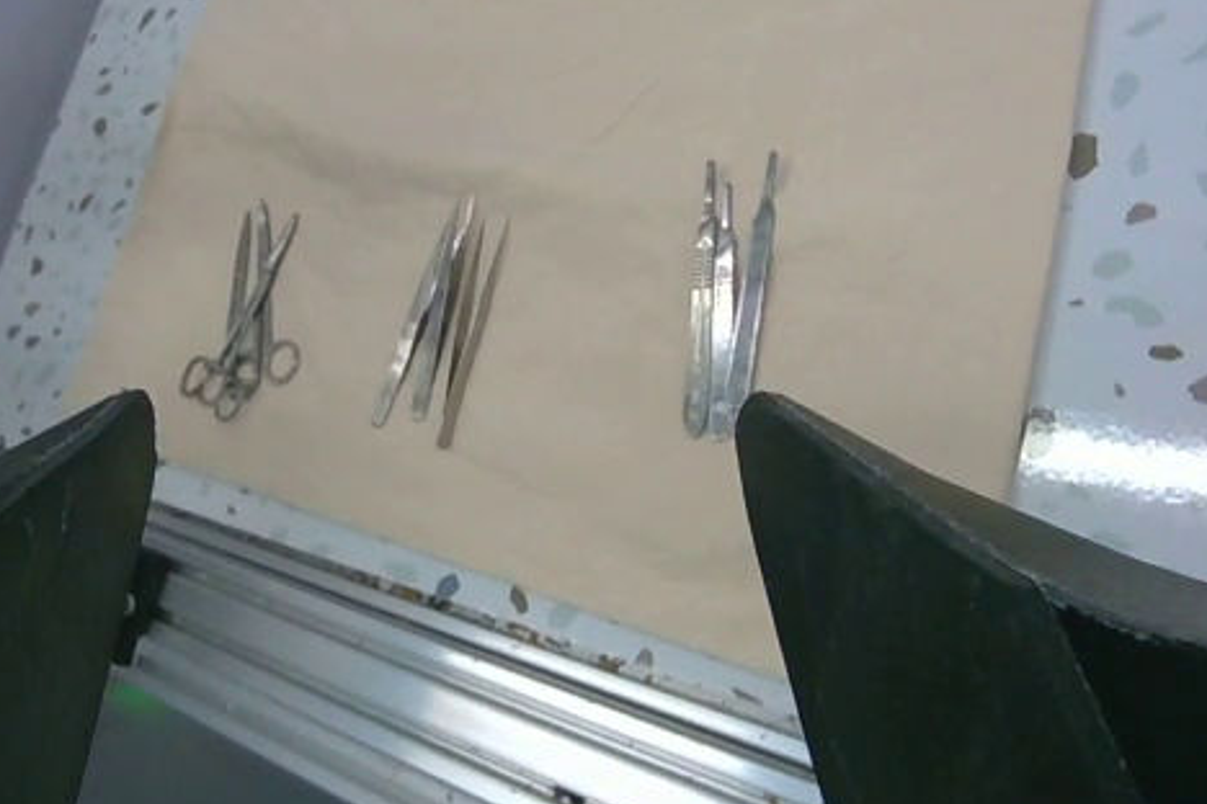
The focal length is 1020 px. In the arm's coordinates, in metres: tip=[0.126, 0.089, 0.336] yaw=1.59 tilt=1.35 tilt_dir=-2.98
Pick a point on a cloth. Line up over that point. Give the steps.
Cloth: at (888, 29)
Going straight down, the gripper lands at: (920, 629)
Offset right in the picture: about 0.037 m (measured in the arm's xy plane; from this camera angle, the point appears left of the landing spot)
Offset up in the picture: about 0.271 m
Picture right, in the arm's axes = (cos(yaw), sin(yaw)) = (cos(1.59), sin(1.59)) = (-0.019, 1.000)
Picture up, in the arm's axes = (-sin(yaw), cos(yaw)) = (-1.000, -0.019)
Move = offset right * picture right + offset up * picture up = 0.037 * (-0.019, 1.000) + 0.271 * (-1.000, -0.019) = (-0.272, 0.032) m
Target = tip + move = (0.126, 0.089) + (-0.272, 0.032) = (-0.146, 0.121) m
Distance to move = sqrt((-0.272)^2 + 0.032^2) = 0.274 m
Lined up to begin with (within 0.02 m)? 0.274 >= 0.02, so no
